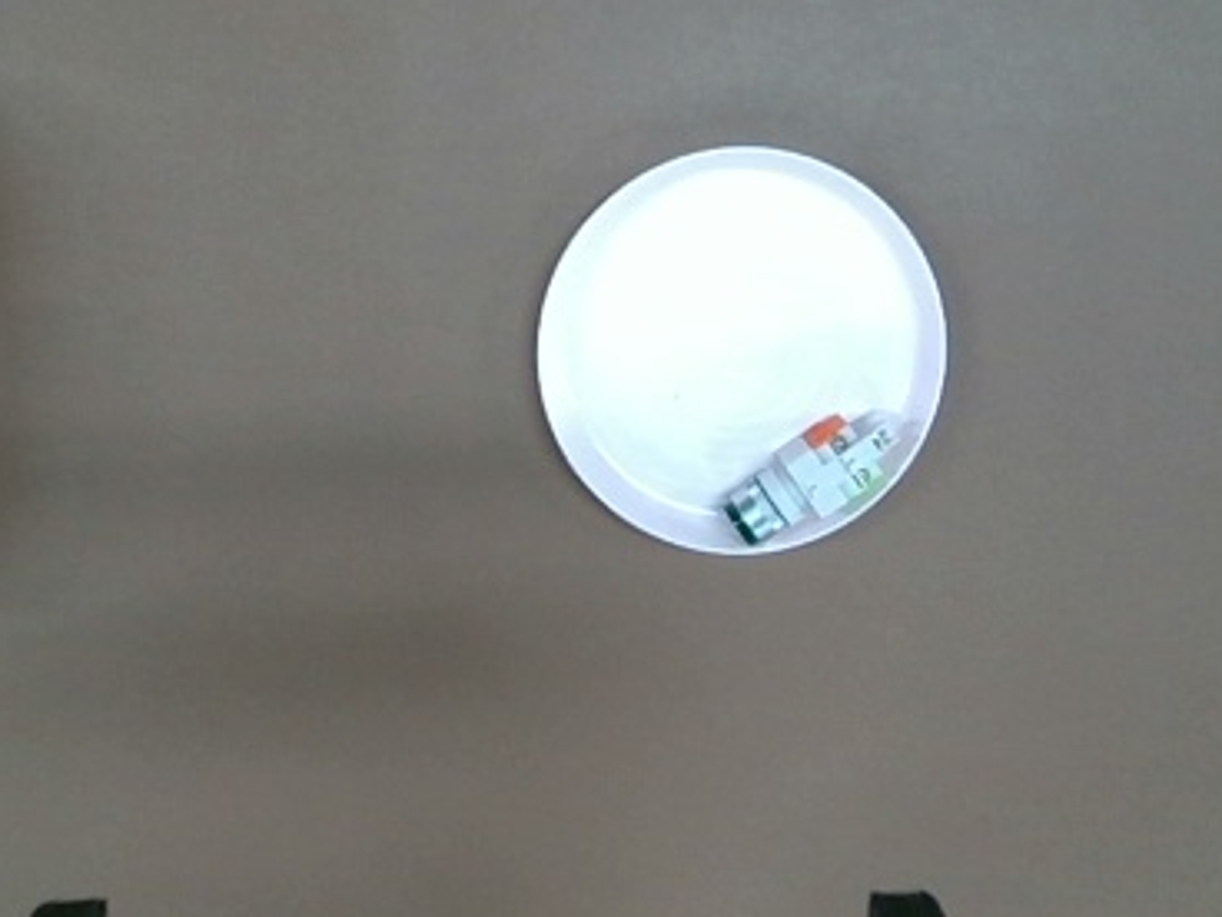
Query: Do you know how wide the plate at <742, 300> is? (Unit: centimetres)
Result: 18.4 centimeters
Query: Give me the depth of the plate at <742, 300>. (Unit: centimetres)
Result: 59.3 centimeters
